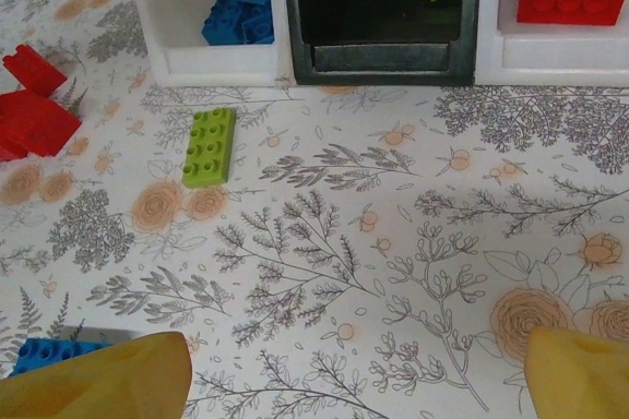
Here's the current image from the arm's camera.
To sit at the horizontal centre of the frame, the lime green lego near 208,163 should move right.
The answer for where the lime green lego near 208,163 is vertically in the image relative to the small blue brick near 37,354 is up.
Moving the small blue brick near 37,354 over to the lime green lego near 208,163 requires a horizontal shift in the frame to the right.
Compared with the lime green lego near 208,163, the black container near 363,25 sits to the right in the photo.
